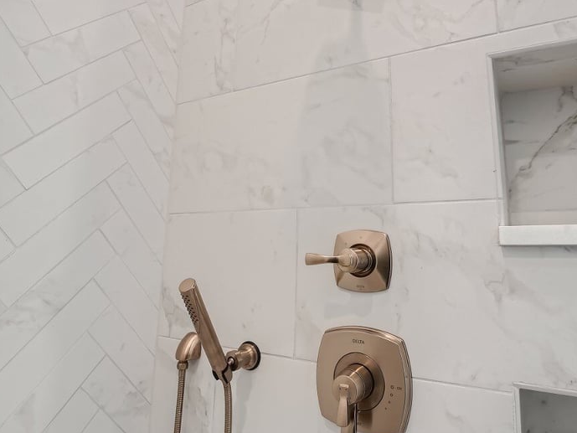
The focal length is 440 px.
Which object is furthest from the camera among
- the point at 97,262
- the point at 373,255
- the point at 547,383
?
the point at 97,262

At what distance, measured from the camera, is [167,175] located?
1142 millimetres

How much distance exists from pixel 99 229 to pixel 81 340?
224 mm

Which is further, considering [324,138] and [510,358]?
[324,138]

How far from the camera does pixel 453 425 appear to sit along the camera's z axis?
2.40 feet

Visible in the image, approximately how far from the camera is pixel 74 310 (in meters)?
0.93

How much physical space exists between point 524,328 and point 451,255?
0.49 feet

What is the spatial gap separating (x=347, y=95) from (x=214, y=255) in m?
0.47

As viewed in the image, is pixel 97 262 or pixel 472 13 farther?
pixel 97 262

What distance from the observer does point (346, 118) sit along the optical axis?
889mm

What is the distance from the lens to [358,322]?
0.83 m

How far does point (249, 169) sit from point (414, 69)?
421 millimetres

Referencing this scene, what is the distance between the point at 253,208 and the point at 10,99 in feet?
1.67

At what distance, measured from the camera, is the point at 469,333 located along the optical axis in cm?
73

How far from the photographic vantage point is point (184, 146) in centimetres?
113

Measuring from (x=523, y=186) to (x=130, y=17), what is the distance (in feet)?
3.14

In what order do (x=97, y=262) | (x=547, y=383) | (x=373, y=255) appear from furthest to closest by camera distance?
(x=97, y=262), (x=373, y=255), (x=547, y=383)

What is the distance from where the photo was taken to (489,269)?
0.72 m

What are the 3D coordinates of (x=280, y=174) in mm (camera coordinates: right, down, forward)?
(-17, -94, 966)

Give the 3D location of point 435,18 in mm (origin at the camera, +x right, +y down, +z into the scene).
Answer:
(279, -376, 801)

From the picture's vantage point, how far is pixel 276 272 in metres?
0.94

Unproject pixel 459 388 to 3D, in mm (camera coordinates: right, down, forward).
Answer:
(273, 270, 730)

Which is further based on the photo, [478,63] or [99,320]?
[99,320]
